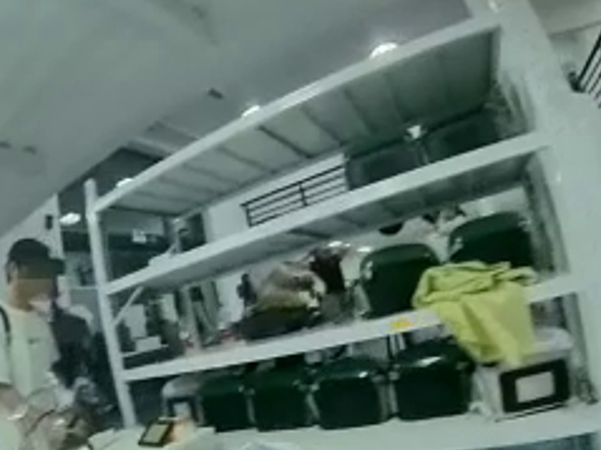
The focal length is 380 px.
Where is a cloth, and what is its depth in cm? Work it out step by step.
Location: (479, 302)
Opposite edges: (433, 314), (529, 314)
Span in pixels = 529 - 433 = 96 px
Physical span: about 26.9 cm
Distance from the camera = focal length * physical span / span in pixels = 380 * 26.9 / 96 = 106.5 cm
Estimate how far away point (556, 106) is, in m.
1.28
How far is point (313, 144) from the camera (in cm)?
167.4
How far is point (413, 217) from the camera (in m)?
1.63
